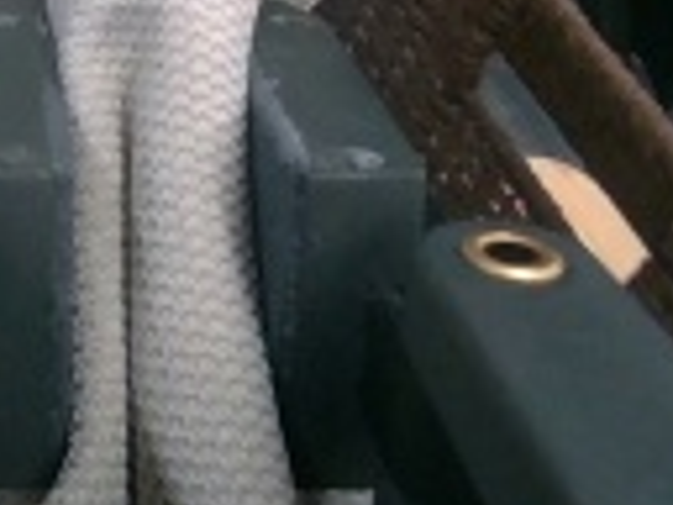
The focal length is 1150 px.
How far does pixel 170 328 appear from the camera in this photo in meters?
0.086

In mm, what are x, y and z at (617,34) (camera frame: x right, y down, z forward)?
(309, -252, 1396)

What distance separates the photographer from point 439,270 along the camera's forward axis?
77 mm

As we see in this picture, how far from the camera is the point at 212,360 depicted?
3.36 inches

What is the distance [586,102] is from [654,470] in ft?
0.960

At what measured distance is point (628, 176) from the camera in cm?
33.9

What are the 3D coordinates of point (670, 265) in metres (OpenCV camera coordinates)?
(0.085, 0.002, 0.337)

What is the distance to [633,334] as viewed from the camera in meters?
0.074

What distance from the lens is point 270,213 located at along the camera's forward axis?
0.280ft

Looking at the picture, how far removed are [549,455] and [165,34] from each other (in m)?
0.046

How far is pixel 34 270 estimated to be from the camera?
77 millimetres

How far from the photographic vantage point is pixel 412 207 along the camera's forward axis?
8.2 cm

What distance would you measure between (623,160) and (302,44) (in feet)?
0.839

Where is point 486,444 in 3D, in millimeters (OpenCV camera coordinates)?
(8, 10, 68)

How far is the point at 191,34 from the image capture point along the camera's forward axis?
0.091 m

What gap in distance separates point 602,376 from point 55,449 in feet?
0.122
